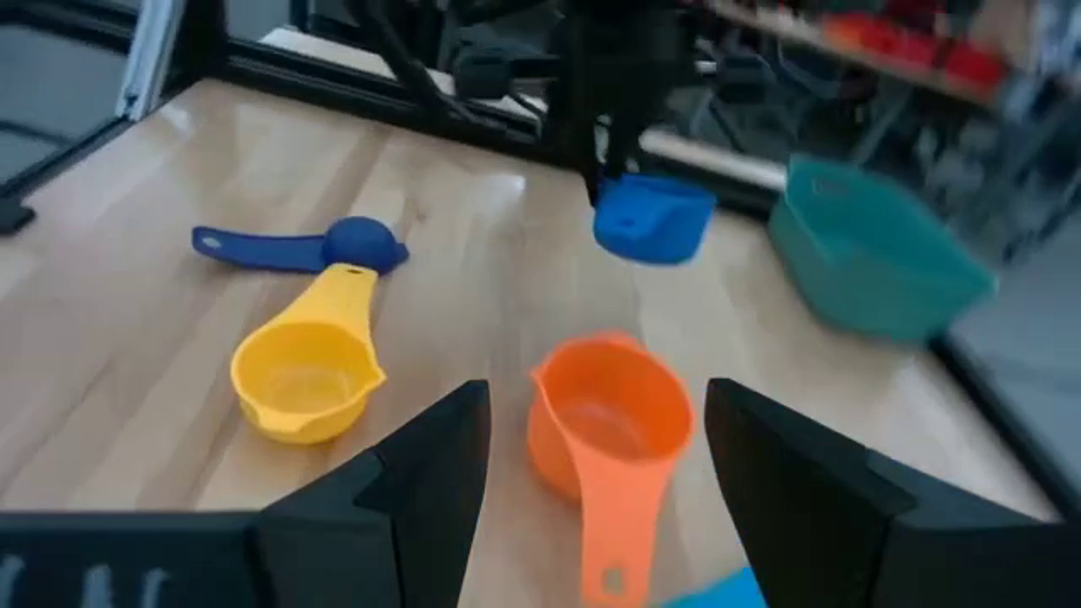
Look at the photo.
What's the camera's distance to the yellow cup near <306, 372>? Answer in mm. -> Looks like 290 mm.
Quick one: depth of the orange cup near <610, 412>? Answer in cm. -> 32.5 cm or so.
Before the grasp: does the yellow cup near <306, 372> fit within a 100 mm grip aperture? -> Yes
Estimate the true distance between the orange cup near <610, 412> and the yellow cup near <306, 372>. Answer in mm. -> About 172 mm apart.
